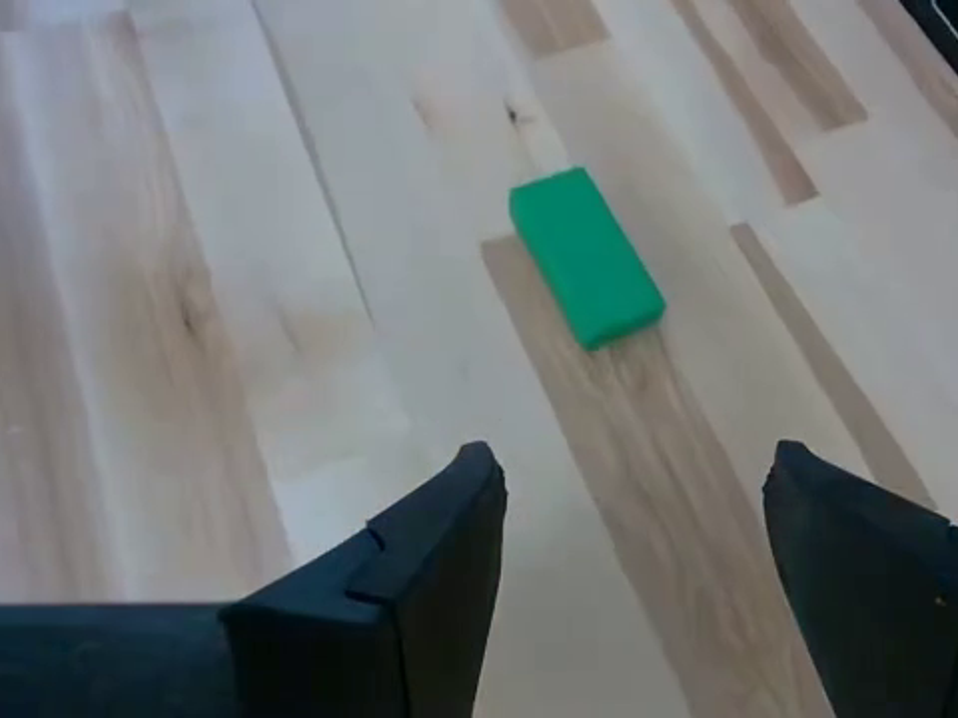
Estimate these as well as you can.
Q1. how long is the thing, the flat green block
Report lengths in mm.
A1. 64

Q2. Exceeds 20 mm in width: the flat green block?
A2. Yes

